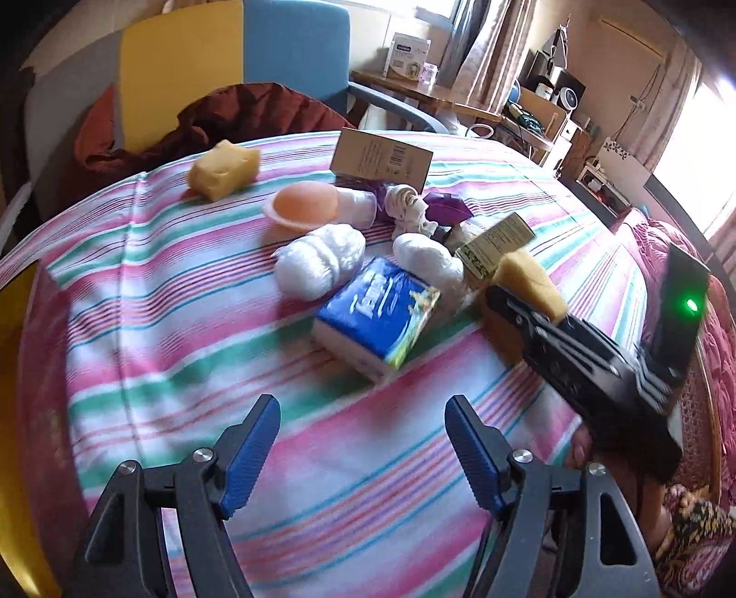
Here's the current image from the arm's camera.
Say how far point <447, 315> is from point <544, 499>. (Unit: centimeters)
approximately 16.3 centimeters
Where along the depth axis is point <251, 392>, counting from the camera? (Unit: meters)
approximately 0.146 meters
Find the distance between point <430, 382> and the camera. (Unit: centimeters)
approximately 17.1 centimeters
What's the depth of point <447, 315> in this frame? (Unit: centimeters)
approximately 20.5 centimeters
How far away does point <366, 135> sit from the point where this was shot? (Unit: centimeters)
approximately 24.2 centimeters
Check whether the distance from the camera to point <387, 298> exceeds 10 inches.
no
